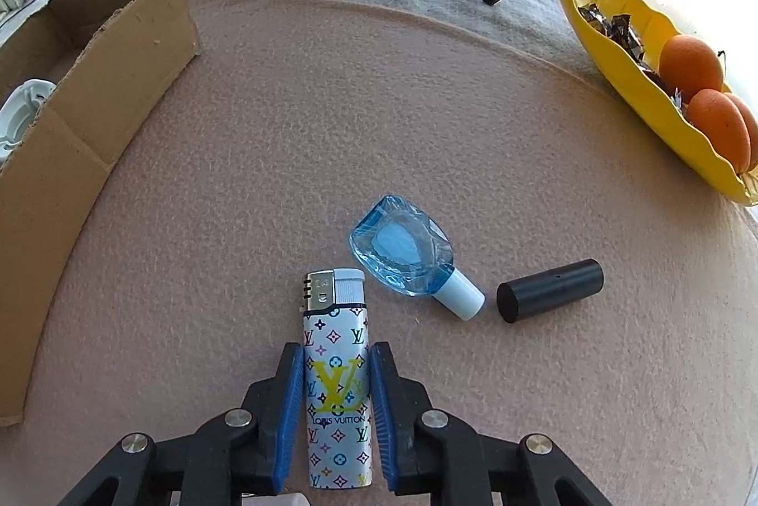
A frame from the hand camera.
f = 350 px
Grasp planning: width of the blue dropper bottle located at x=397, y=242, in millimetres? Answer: 28 millimetres.
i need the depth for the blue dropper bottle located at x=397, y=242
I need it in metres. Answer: 0.123 metres.
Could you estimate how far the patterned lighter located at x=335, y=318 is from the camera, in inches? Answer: 4.6 inches.
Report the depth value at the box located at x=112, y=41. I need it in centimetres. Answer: 10.6 centimetres.
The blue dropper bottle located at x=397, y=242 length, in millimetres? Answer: 55 millimetres.
